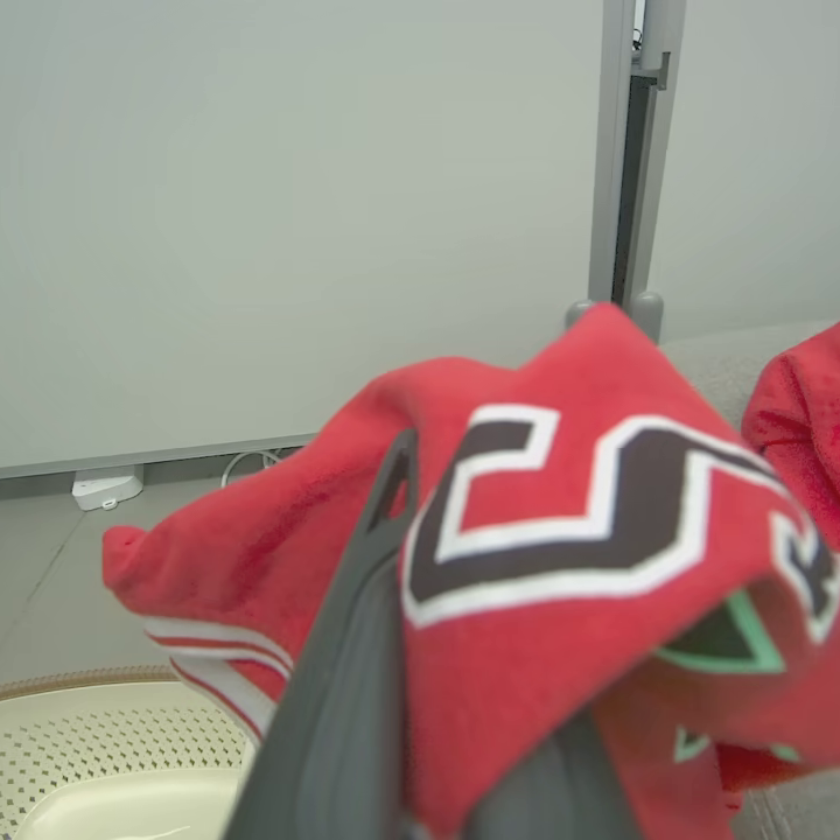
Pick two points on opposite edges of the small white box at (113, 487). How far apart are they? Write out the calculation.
Physical span ~ 9.8 cm
Edge pixels: (73, 492), (142, 485)
Apparent span = sqrt((142 - 73)**2 + (492 - 485)**2) = 69 px
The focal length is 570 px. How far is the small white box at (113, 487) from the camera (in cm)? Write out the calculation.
Distance = focal length * physical span / apparent span = 570 * 9.8 / 69 = 81.0 cm
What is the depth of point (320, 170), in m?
0.590
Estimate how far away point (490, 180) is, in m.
0.604
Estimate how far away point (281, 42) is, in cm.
51.9
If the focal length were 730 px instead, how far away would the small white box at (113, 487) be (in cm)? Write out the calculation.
Distance = focal length * physical span / apparent span = 730 * 9.8 / 69 = 103.7 cm
